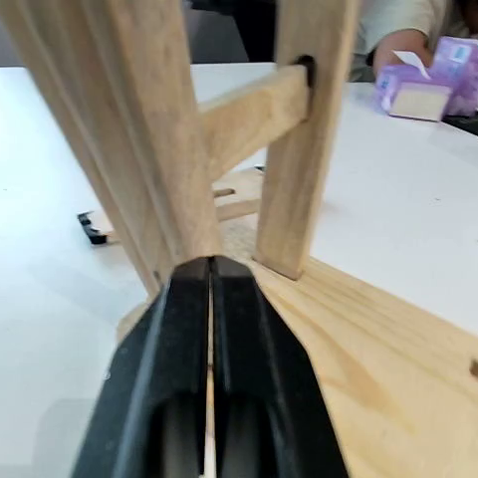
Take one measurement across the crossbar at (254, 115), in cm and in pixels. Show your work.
True size ≈ 2.7 cm
Edge pixels: (242, 87), (267, 144)
Size in pixels = sqrt((267 - 242)^2 + (144 - 87)^2) = 62 px
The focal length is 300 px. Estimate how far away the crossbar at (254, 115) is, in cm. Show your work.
Depth = focal length * true size / size in pixels = 300 * 2.7 / 62 = 13.1 cm
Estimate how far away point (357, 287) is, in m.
0.228
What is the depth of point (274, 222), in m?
0.214
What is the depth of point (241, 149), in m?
0.128
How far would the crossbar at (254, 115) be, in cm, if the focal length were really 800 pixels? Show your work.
Depth = focal length * true size / size in pixels = 800 * 2.7 / 62 = 34.8 cm
